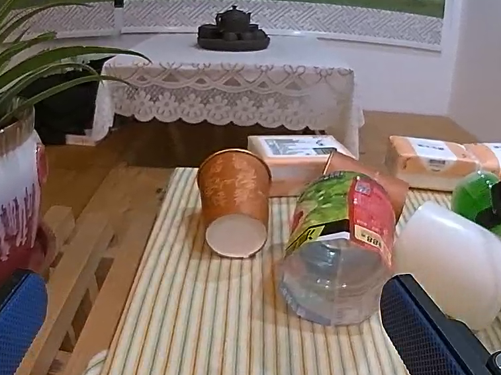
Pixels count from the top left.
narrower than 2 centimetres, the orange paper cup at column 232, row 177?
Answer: nope
